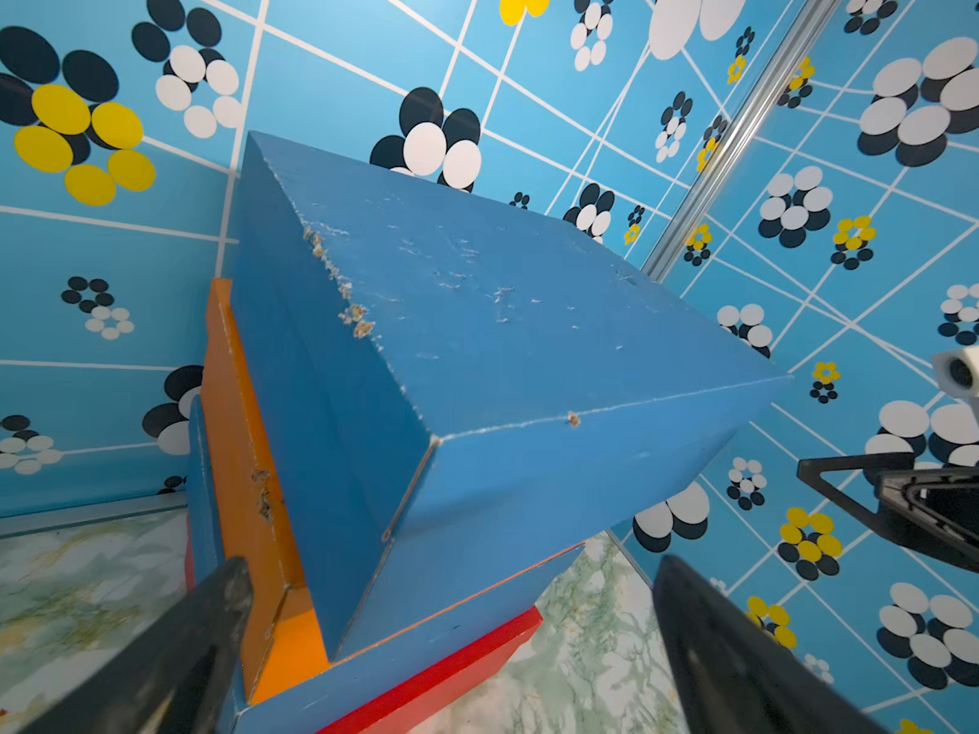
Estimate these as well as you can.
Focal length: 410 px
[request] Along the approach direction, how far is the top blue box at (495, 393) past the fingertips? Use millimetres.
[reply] 48 millimeters
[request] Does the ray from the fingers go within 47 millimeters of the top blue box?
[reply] yes
